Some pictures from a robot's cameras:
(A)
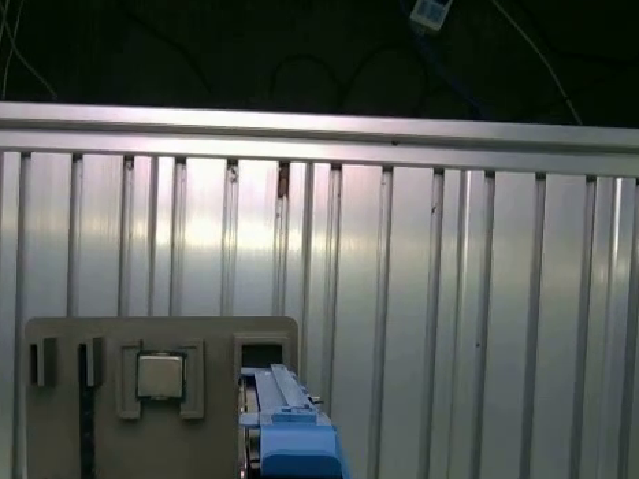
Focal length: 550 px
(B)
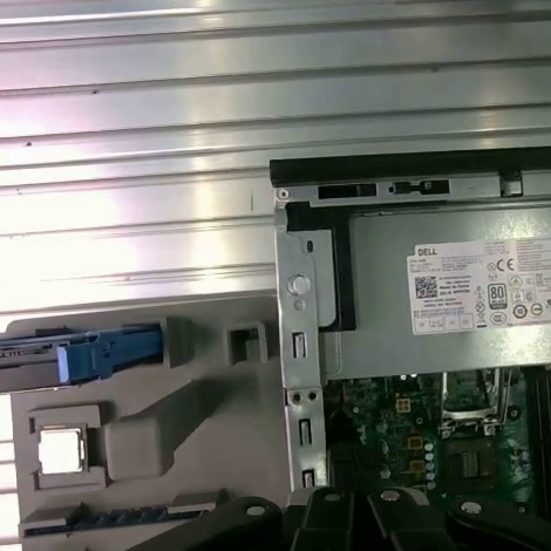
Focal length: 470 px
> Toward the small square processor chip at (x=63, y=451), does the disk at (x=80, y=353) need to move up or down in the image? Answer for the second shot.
down
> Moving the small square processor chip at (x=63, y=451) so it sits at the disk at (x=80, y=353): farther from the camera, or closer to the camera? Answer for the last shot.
closer
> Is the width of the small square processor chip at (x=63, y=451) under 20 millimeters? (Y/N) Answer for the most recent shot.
N
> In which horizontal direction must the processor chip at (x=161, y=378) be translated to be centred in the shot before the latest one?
right
